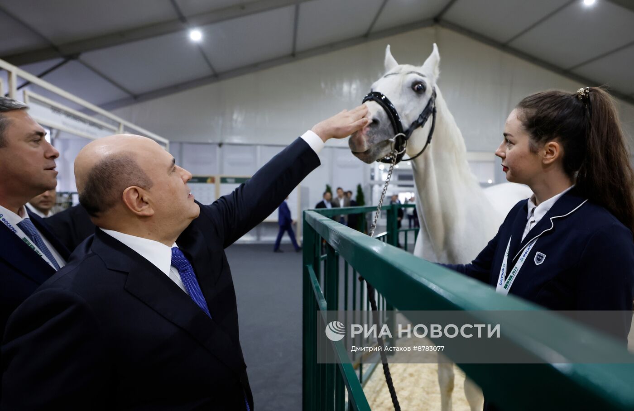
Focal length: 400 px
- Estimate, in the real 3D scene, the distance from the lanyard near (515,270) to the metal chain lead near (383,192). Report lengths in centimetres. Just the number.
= 60.2
